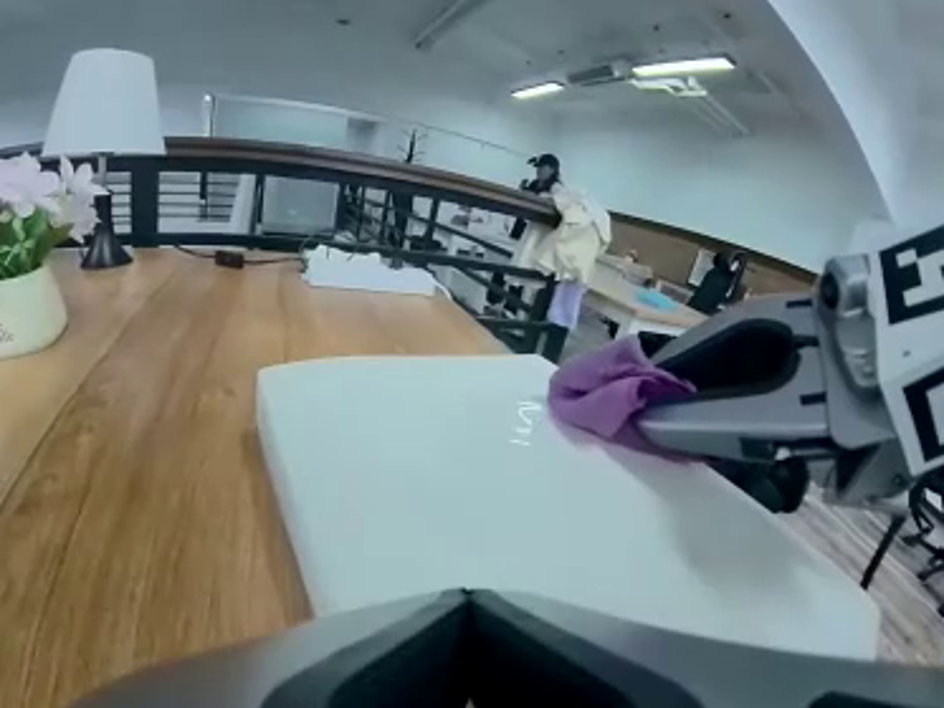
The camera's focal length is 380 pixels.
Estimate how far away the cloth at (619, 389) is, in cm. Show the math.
Physical span ≈ 5.6 cm
Opposite edges: (594, 435), (642, 351)
Span in pixels = √((642 - 594)² + (435 - 351)²) = 97 px
Depth = focal length × physical span / span in pixels = 380 × 5.6 / 97 = 21.9 cm
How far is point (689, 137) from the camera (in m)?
3.635
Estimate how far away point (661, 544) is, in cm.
15.5
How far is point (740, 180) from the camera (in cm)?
330.6
